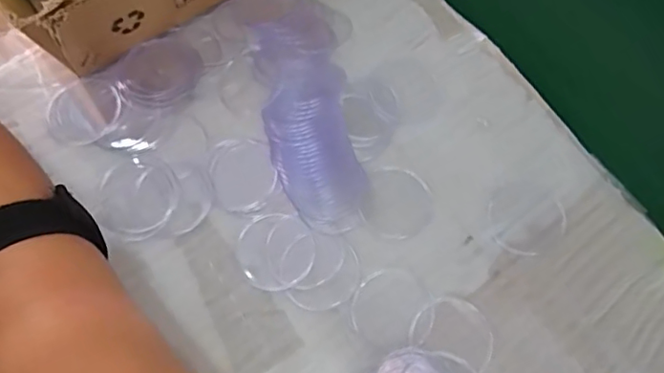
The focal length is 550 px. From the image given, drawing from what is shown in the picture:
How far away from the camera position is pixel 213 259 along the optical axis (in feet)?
1.017

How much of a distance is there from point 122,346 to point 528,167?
0.243 m

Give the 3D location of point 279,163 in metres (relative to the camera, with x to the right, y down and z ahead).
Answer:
(-0.030, -0.013, 0.317)

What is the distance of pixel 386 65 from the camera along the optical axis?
34.5cm

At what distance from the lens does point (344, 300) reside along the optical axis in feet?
0.997

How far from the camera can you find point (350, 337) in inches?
11.79

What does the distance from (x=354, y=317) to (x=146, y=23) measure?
8.17 inches

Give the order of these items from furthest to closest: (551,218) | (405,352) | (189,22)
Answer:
(189,22), (551,218), (405,352)

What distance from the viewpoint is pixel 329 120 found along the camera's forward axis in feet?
1.040

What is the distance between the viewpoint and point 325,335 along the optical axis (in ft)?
0.984

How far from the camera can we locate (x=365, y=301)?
0.998 ft

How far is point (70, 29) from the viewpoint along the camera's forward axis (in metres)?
0.287

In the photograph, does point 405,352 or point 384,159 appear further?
point 384,159

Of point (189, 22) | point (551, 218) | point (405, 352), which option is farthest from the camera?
point (189, 22)

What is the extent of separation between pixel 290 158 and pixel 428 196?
83 millimetres

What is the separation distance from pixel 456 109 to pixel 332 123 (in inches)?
3.19

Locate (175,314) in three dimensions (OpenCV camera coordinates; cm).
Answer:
(-8.4, 6.8, 29.7)

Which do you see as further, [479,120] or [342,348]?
[479,120]

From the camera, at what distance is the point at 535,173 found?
1.073 ft

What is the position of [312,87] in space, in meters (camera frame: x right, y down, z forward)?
(-0.011, -0.058, 0.326)

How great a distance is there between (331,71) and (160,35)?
0.363ft

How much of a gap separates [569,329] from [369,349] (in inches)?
4.31
